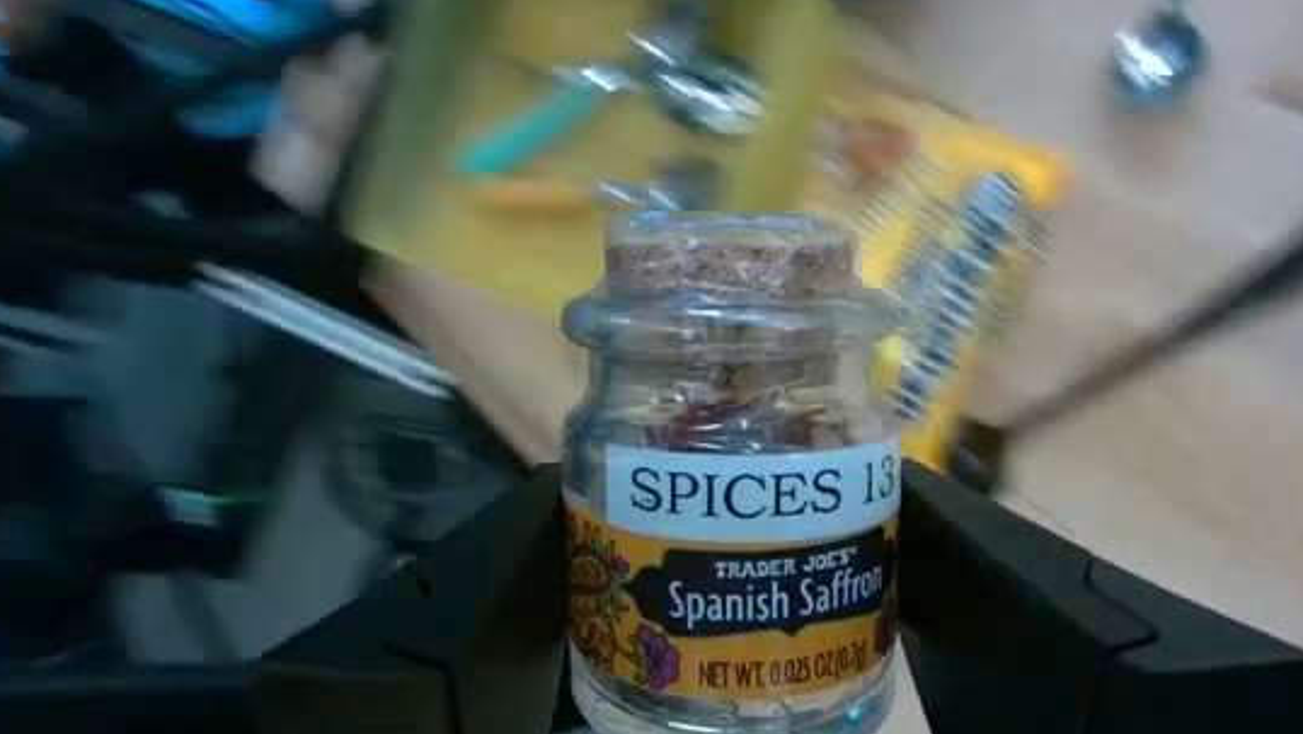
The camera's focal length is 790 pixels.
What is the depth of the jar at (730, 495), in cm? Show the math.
True size ≈ 3.6 cm
Endpoints: (565, 495), (899, 495)
Size in the image = 899 - 565 = 334 px
Distance = focal length * true size / size in the image = 790 * 3.6 / 334 = 8.5 cm
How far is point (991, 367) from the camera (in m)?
0.323
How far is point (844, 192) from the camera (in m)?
0.322
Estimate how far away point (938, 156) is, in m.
0.302
